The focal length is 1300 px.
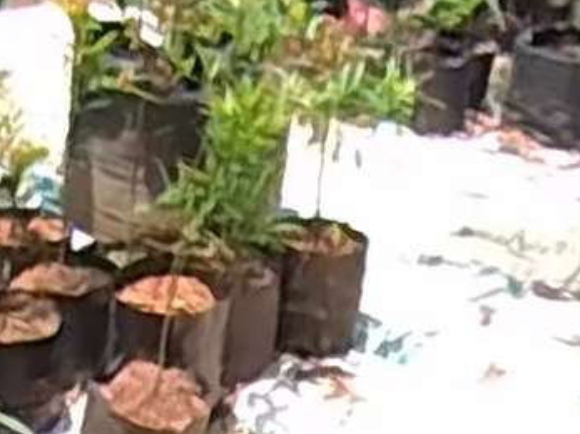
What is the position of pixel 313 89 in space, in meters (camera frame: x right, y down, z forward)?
(0.033, -0.182, 1.850)

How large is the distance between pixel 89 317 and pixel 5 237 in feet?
0.685

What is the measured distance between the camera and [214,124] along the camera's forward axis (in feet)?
5.093

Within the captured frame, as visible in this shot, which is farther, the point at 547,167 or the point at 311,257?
the point at 547,167

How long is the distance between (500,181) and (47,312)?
123.0cm

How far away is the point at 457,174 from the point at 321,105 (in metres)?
0.950

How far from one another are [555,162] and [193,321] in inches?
51.99

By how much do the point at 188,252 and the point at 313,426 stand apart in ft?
1.074

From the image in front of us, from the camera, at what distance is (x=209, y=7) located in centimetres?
173.8

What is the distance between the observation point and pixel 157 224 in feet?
6.472

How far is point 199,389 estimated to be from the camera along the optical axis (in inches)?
65.35

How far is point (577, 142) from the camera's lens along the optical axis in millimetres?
2810

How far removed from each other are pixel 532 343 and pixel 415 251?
0.370 m

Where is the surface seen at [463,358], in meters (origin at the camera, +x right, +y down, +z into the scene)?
(0.268, 0.218, 2.013)

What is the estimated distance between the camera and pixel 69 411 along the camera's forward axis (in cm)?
175.1

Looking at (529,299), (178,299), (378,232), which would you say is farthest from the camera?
(378,232)

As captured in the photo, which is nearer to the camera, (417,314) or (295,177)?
(417,314)

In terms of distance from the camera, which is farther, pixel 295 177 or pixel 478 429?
pixel 295 177

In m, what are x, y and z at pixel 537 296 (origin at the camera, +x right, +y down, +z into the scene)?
(0.422, 0.135, 2.224)

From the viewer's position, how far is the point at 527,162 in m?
2.773

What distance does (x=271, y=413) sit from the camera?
6.039ft

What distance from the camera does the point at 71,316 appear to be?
1798 mm

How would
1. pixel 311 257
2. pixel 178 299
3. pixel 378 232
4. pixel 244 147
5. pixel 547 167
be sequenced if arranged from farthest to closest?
pixel 547 167, pixel 378 232, pixel 311 257, pixel 178 299, pixel 244 147
